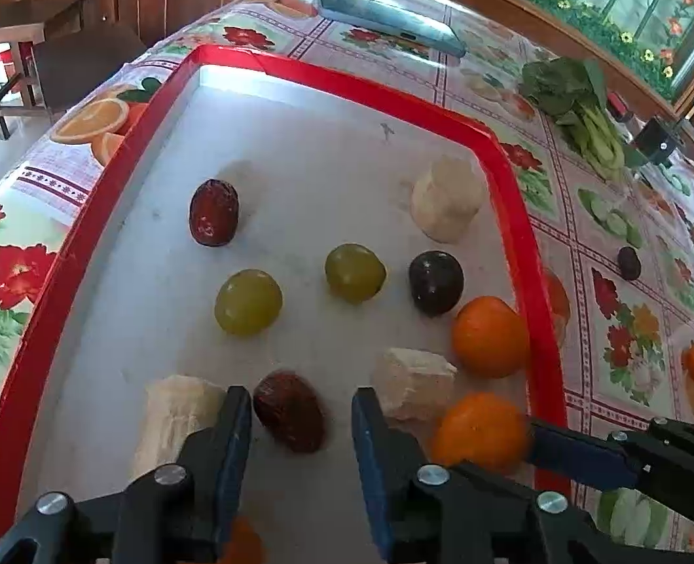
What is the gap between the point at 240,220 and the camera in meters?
0.18

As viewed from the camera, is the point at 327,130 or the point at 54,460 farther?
the point at 327,130

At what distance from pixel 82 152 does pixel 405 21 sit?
0.36 metres

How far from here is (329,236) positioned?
18.9 cm

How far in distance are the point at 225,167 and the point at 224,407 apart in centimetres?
13.1

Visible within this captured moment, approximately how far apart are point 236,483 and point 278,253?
0.358 ft

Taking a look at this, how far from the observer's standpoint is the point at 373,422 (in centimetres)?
10.0

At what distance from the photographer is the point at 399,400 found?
0.456 feet

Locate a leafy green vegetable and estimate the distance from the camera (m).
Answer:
(578,107), 0.345 m

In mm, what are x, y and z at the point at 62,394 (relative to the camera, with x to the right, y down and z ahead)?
(-100, 40, 113)

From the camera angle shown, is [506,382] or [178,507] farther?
[506,382]

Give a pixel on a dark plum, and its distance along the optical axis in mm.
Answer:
(435, 283), 172 mm

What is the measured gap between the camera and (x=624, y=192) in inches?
13.69

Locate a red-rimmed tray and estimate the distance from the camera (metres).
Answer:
(44,362), 0.107 metres

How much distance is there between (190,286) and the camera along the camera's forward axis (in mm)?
153

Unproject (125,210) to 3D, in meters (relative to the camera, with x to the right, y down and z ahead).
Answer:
(-0.097, -0.033, 0.158)

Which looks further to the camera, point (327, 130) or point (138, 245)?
point (327, 130)

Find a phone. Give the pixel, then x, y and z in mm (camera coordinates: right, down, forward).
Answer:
(391, 23), at (53, -266, 355)

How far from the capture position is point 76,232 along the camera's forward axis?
12.2 centimetres

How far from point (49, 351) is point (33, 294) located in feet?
0.12

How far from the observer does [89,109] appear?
0.19 m
